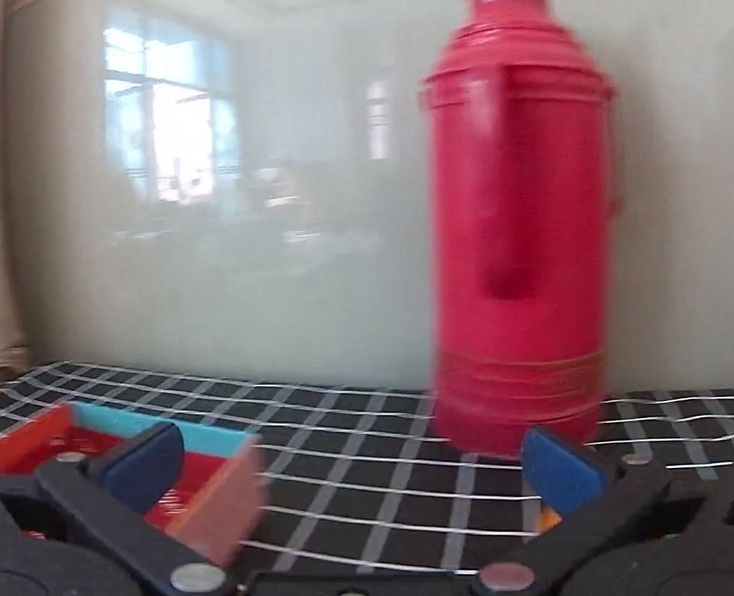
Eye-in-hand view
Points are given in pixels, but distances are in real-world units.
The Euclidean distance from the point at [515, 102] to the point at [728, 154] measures 27.5 centimetres.
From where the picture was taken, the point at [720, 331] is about 44.1 centimetres away.
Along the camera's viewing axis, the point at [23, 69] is 57.7 centimetres out.
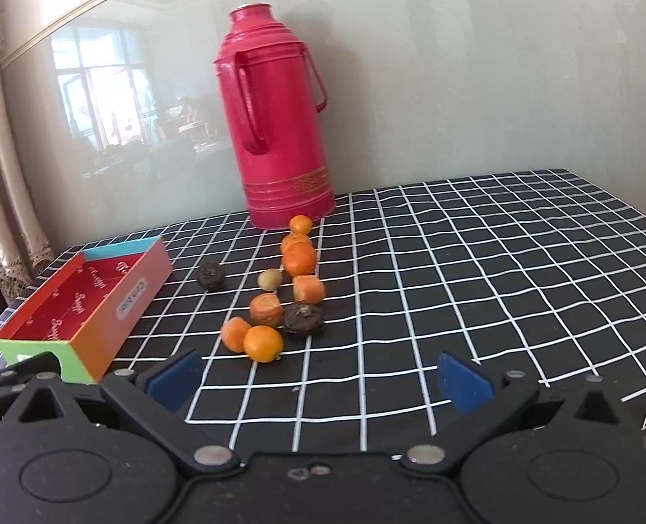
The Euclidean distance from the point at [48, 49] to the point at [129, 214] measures 46.3 centimetres.
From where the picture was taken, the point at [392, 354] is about 28.2 centimetres away.
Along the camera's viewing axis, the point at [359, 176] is 65.9 centimetres out.
